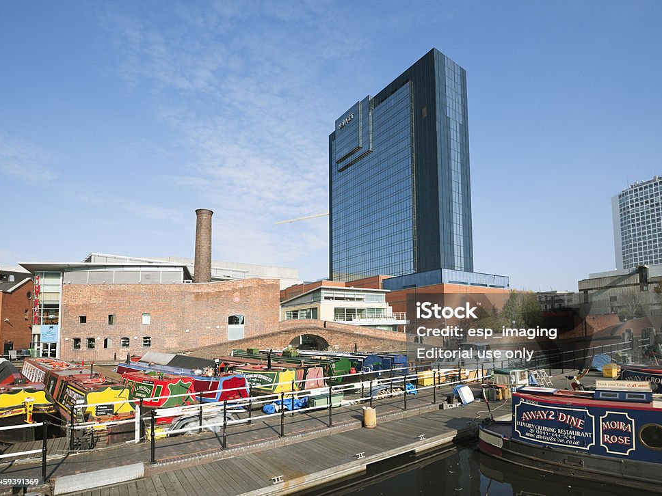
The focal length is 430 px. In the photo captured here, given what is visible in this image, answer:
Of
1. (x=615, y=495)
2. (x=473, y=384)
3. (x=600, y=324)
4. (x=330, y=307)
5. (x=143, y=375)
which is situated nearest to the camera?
(x=615, y=495)

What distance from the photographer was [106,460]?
33.0ft

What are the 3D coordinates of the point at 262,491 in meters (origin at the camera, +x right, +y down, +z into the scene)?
(-1.43, 5.15, 9.09)

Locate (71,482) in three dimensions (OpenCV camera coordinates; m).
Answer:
(-5.22, 4.73, 8.73)

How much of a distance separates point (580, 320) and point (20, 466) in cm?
3710

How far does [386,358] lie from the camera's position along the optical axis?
2780cm

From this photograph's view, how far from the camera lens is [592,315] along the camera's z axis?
119 feet

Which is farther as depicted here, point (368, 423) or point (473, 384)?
point (473, 384)

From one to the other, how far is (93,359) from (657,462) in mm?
43672

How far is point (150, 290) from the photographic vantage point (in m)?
42.7

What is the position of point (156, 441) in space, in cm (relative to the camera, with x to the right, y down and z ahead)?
(-472, 525, 1175)

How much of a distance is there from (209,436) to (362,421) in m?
4.87

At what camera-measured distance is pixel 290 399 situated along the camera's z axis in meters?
15.9

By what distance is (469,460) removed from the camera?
40.9 ft

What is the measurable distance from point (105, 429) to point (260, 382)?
7258 mm

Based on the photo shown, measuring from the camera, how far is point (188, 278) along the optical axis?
5744 cm

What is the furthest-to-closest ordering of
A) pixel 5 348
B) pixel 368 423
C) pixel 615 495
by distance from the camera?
pixel 5 348 > pixel 368 423 > pixel 615 495

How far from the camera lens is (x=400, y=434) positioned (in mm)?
13408

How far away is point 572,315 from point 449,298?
41340mm

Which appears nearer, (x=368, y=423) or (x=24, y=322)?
(x=368, y=423)

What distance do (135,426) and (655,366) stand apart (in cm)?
2716

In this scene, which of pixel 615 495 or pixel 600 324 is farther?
pixel 600 324

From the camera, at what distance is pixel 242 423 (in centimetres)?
1389
